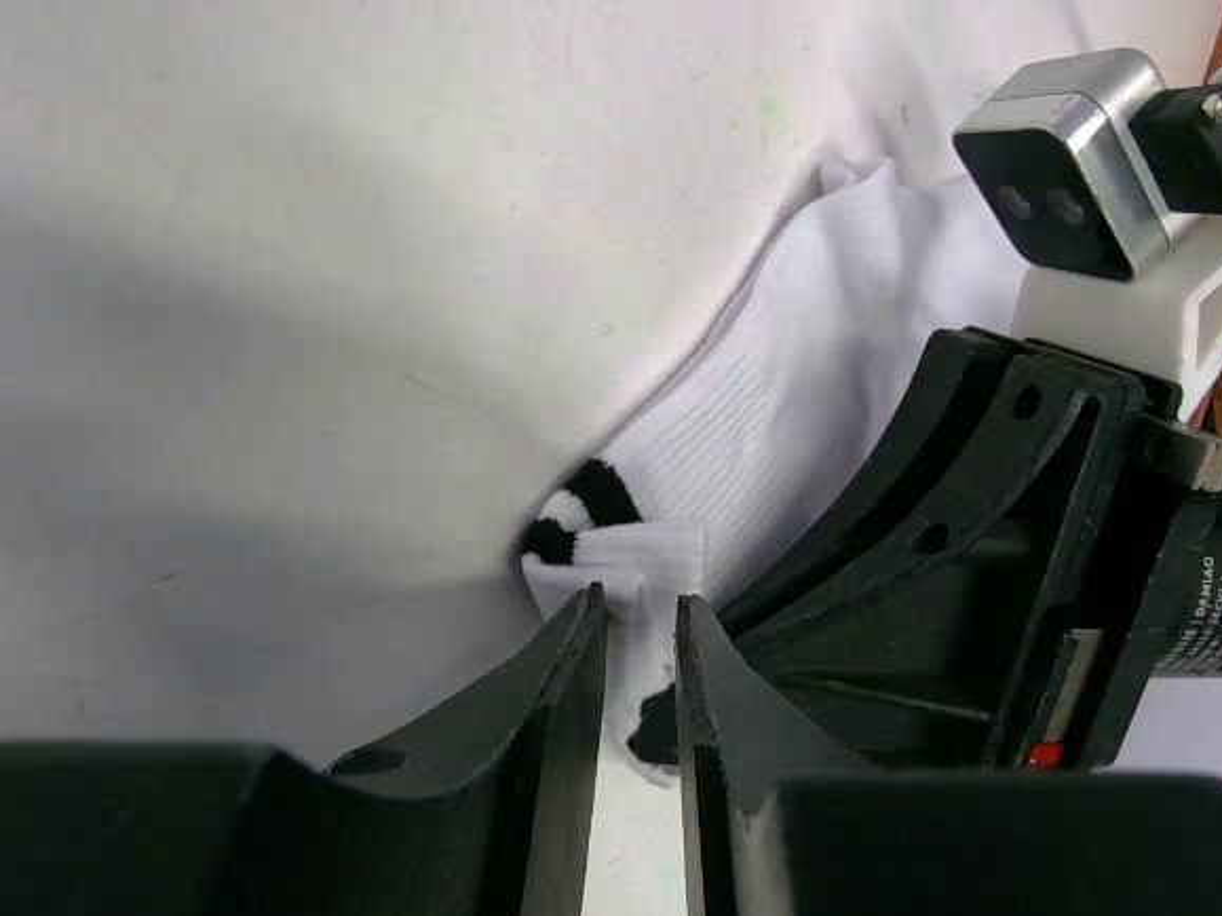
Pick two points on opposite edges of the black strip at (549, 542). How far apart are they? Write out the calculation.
Physical span ~ 1.1 cm
Edges: (522, 542), (575, 542)
Span in the image = 575 - 522 = 53 px
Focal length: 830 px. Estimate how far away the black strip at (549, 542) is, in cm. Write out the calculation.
Depth = focal length * physical span / span in the image = 830 * 1.1 / 53 = 17.2 cm
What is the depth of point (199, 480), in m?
0.119
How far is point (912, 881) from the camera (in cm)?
3.1
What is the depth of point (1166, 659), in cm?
18.9
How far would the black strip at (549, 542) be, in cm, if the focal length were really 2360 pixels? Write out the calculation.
Depth = focal length * physical span / span in the image = 2360 * 1.1 / 53 = 49.0 cm
